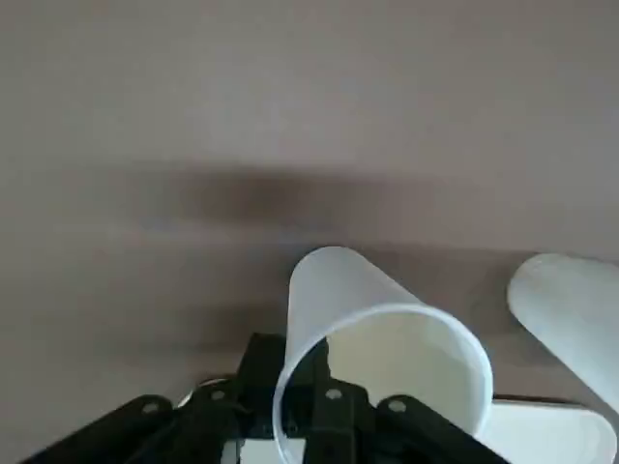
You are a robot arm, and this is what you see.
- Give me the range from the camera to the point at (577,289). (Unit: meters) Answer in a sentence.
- The depth of the point at (577,289) is 0.189 m.
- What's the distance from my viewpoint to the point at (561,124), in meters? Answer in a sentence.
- From where the picture was taken, the point at (561,124) is about 0.224 m away.
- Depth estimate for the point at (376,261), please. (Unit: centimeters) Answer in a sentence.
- From the viewpoint of this photo, the point at (376,261) is 23.1 cm away.
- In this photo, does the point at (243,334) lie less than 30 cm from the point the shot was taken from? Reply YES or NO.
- YES.
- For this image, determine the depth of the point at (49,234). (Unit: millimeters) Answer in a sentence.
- The estimated depth of the point at (49,234) from the camera is 210 mm.
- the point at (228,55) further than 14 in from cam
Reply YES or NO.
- NO.
